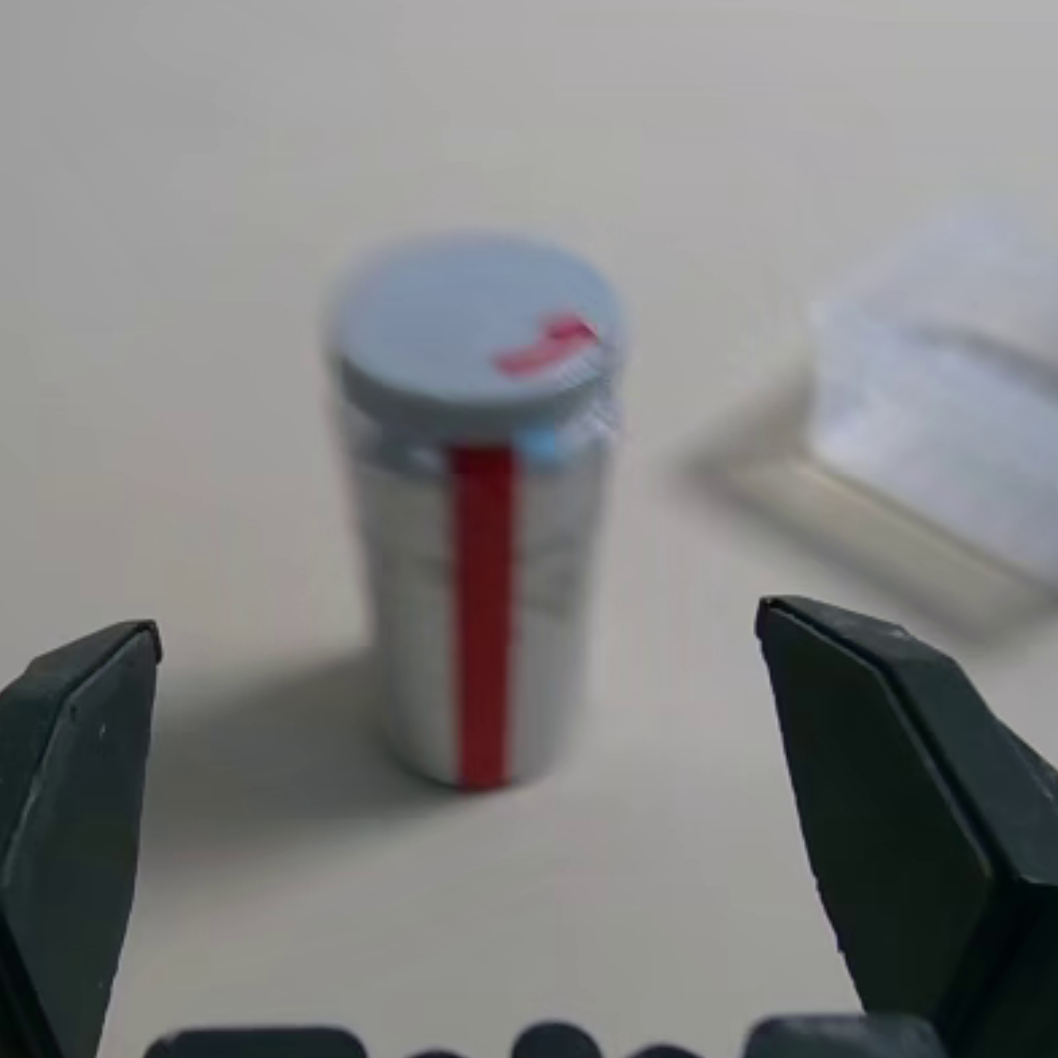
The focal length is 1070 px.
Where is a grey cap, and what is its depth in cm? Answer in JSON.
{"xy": [464, 335], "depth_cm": 16.5}
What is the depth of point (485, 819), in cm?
24.1
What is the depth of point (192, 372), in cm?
35.6
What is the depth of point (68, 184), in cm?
44.3
